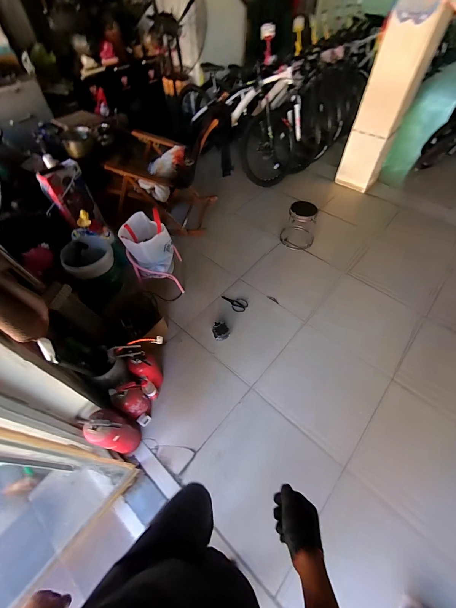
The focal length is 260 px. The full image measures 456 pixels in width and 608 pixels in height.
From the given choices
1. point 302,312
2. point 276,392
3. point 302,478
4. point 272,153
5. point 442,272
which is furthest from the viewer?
point 272,153

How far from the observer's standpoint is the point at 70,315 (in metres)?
1.308

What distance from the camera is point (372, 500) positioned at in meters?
1.199

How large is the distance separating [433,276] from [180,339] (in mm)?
1981

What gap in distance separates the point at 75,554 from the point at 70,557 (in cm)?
1.9

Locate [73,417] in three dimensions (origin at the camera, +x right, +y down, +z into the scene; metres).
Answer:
(-0.610, 0.448, 1.024)

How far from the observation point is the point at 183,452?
1.325m

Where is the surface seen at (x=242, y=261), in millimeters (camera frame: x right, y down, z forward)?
(123, -357, 2186)

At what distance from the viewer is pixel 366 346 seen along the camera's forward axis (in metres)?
1.357

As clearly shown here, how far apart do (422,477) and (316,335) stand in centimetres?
80.5

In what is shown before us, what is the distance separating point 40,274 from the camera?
4.813ft

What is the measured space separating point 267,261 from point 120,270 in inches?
44.97

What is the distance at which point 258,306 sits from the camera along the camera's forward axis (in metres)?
1.822

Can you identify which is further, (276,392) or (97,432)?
(276,392)

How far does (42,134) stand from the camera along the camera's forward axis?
1.978m

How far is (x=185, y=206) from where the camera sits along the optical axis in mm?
2334

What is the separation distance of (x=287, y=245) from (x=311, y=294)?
52.1cm

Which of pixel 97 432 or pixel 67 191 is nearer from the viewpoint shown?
pixel 97 432

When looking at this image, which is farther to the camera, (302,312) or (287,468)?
(302,312)

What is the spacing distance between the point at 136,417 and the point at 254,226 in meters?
1.800

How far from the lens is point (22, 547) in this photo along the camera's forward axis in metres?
1.296

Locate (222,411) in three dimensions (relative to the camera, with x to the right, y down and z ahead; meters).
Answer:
(-0.031, 0.597, 1.448)

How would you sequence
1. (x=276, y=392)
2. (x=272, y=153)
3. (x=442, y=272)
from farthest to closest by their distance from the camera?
(x=272, y=153)
(x=442, y=272)
(x=276, y=392)
